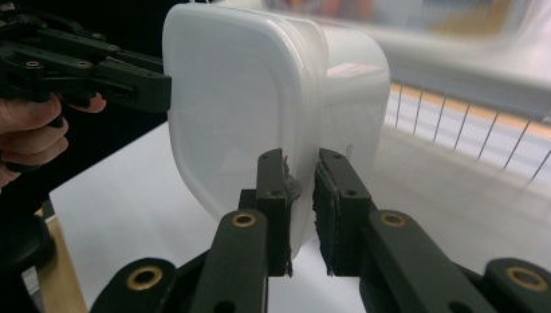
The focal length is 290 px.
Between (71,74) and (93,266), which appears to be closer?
(71,74)

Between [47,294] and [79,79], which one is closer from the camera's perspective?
[79,79]

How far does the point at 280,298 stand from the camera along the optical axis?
276mm

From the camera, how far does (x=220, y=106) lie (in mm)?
154

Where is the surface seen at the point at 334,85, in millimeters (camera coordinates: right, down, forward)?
(22, -27, 110)

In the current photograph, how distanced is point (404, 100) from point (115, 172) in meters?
0.462

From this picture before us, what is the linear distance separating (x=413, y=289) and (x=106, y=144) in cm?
133.4

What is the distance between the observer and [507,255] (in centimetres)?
25.1

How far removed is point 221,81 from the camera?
144mm

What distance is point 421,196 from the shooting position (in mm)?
308

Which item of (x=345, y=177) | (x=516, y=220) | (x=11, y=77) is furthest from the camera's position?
(x=516, y=220)

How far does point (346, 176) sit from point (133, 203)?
0.390 metres

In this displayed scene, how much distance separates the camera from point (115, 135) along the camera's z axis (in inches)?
46.26

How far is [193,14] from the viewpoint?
0.475 feet

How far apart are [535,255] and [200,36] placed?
0.313 meters

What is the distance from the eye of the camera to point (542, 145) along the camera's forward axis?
1.118 ft

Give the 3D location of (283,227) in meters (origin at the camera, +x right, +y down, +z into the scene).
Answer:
(0.002, 0.018, 0.074)

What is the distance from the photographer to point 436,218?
0.288 m

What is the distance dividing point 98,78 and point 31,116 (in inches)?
1.96

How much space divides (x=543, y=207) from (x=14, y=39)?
0.442 m

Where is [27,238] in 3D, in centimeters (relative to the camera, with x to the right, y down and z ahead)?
(-30.4, 10.0, 35.4)

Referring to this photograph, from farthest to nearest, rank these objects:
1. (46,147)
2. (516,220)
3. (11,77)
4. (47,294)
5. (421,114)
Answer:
1. (421,114)
2. (47,294)
3. (516,220)
4. (46,147)
5. (11,77)

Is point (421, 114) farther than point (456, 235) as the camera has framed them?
Yes
